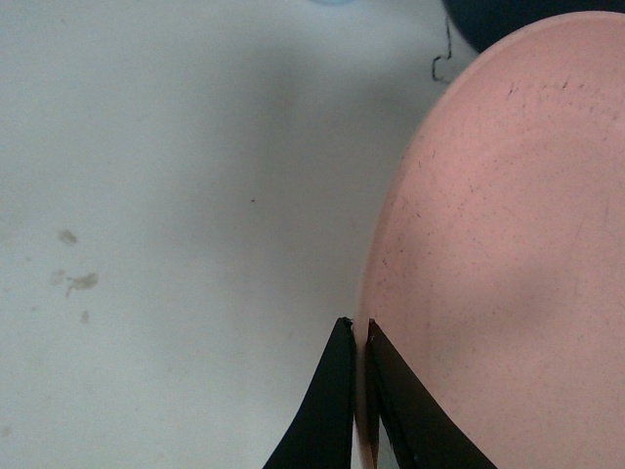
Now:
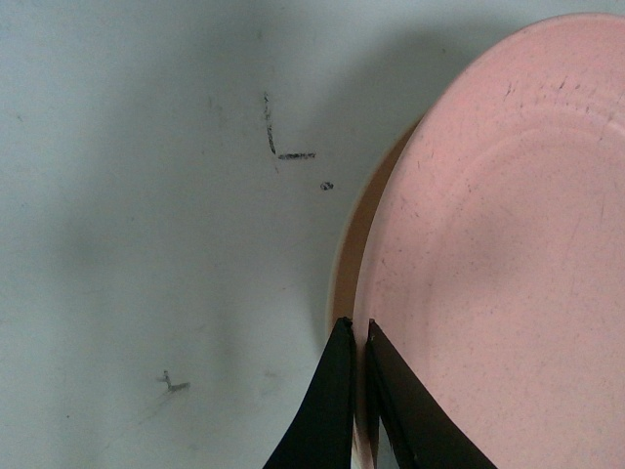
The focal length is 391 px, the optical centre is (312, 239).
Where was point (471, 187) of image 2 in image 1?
moved
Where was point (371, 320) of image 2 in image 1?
on the gripper
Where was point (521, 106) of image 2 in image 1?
moved
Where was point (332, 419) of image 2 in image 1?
on the gripper
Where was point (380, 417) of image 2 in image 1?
on the gripper
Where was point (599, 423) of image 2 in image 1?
out of view
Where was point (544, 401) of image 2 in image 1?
out of view
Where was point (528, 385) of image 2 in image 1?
out of view
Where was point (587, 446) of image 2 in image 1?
out of view
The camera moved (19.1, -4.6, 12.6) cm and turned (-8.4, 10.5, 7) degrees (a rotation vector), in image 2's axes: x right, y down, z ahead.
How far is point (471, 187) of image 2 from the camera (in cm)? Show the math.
Same point in image 1: it moved, so can't triangulate
Depth ≈ 13.8 cm
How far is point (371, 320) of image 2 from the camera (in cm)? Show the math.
Same point in image 1: it moves with the camera, so can't triangulate
Depth ≈ 9.7 cm
